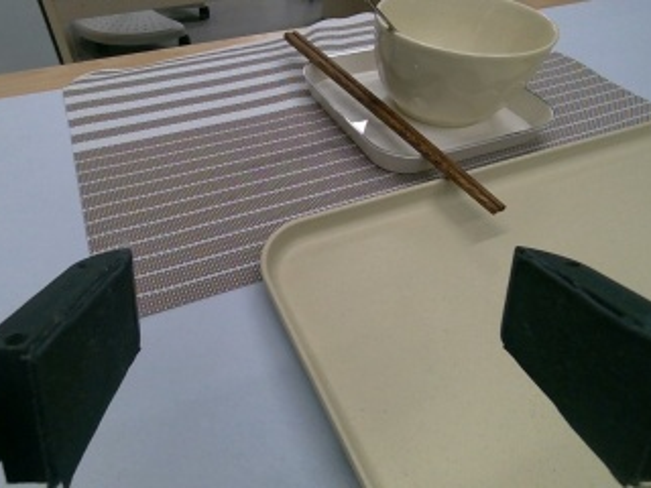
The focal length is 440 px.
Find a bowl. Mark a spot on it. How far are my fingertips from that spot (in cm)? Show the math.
Where the fingertips would meet: pixel (315, 269), depth ≈ 11.2 cm
Bowl: pixel (477, 31), depth ≈ 34.0 cm
Ahead = object depth - fingertip depth = 34.0 - 11.2 = 22.8 cm
Right of the fingertips ≈ 14.8 cm
Down from the fingertips ≈ -17.1 cm
Straight-line distance = sqrt(ahead^2 + right^2 + down^2) = sqrt(22.8^2 + 14.8^2 + (-17.1)^2) = 32.1 cm
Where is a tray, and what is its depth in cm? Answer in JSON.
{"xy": [387, 269], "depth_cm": 22.8}
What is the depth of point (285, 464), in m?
0.166
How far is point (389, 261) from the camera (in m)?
0.232
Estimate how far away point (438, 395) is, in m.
0.183
